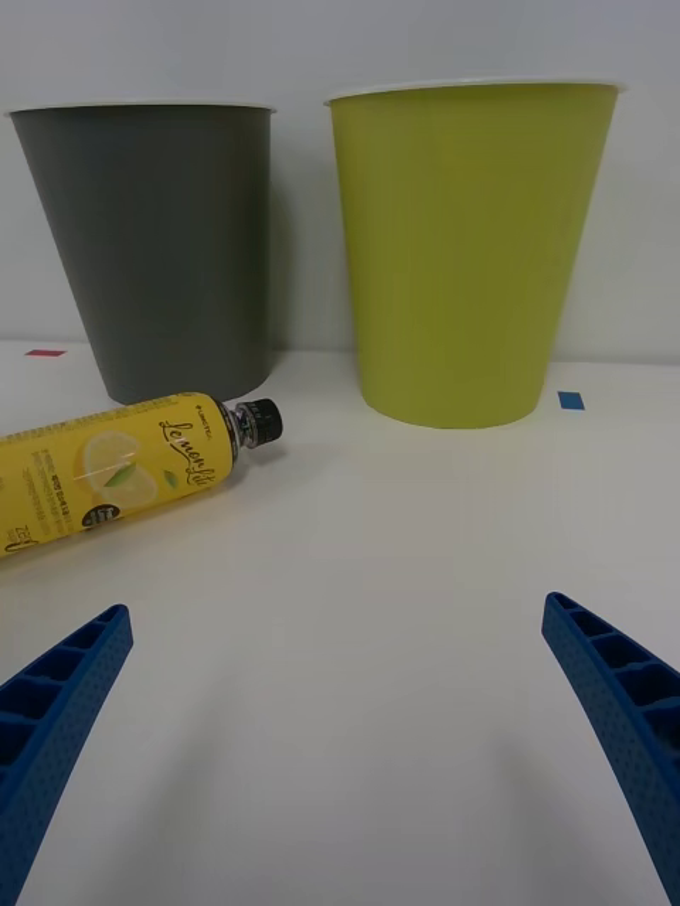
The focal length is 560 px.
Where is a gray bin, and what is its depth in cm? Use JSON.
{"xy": [163, 244], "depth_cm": 41.5}
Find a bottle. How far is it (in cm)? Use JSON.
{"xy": [60, 479], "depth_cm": 29.5}
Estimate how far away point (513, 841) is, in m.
0.18
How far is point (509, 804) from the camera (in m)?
0.19
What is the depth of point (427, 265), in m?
0.38
